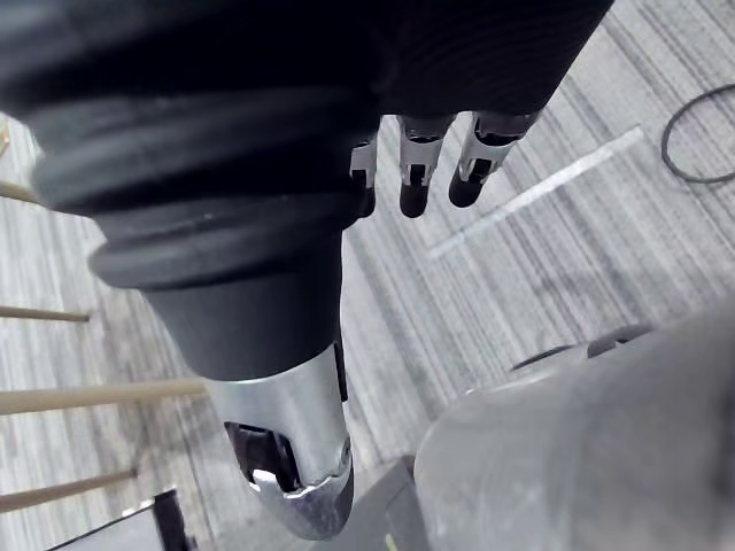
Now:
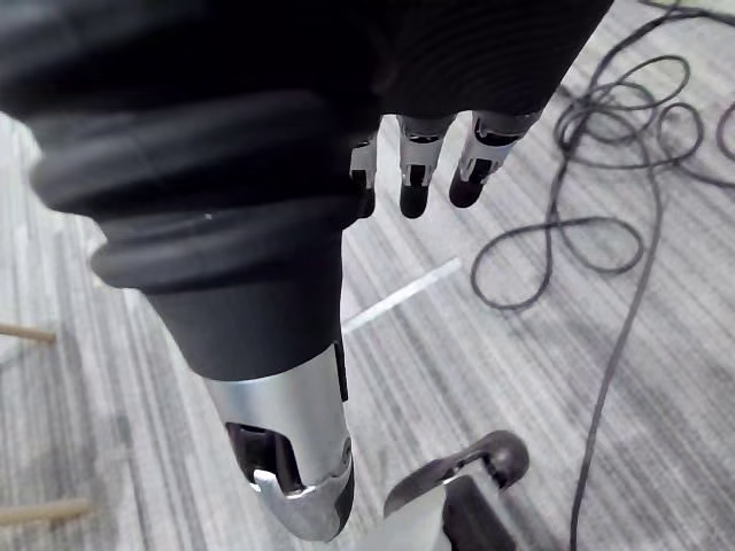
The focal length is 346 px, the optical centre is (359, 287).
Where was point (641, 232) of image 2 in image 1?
out of view
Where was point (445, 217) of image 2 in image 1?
[625, 77]
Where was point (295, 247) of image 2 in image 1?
on the gripper
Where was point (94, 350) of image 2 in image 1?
hidden
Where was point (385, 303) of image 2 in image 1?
[544, 185]
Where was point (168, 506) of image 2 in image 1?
hidden
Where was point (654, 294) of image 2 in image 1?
out of view
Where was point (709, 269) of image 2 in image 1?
out of view
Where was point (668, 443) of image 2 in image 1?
out of view
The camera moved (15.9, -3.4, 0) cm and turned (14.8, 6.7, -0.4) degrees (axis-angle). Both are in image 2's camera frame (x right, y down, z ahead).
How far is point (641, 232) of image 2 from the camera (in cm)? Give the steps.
In image 1: out of view, so can't triangulate
Depth by eye ~ 45.4 cm
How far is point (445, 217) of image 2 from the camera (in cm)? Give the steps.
In image 1: (625, 77)
Lens distortion: small
Without the rotation = (625, 77) rotated by (-14.8, -6.7, 0.4) degrees = (544, 196)
Parallax in x = 544 - 445 = 99 px
Pixels from centre = 544 - 359 = 185 px
Depth = (focal length * move right - pixels from centre * move ahead) / parallax = (346 * 15.9 - 185 * 0) / 99 = (5501.4 - 0) / 99 = 5501.4 / 99 = 55.6 cm
